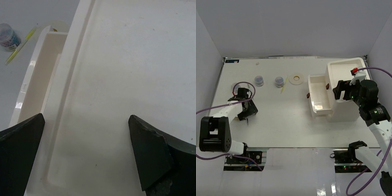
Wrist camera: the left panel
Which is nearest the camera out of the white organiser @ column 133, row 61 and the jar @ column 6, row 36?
white organiser
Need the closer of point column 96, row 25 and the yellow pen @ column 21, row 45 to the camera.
point column 96, row 25
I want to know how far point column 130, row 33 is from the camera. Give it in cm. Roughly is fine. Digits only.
18
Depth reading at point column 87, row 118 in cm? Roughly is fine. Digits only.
15
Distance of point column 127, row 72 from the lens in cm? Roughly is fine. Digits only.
17
